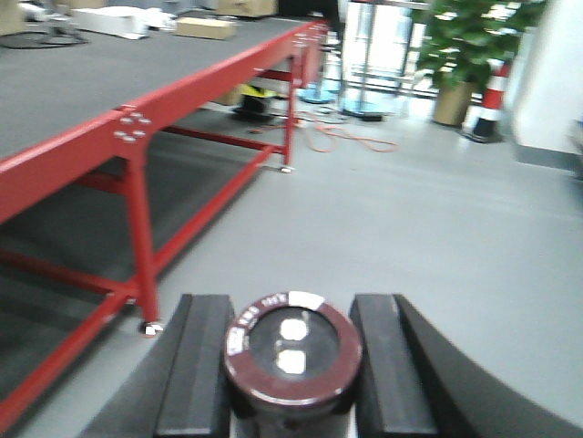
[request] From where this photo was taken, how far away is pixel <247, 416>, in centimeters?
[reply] 7.5
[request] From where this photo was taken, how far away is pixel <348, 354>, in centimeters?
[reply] 8.6
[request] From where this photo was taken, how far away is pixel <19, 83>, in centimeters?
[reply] 100.1
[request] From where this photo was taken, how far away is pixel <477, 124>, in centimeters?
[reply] 323.8
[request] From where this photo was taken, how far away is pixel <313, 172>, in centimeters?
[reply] 267.2
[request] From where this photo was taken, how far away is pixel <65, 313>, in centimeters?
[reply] 150.5
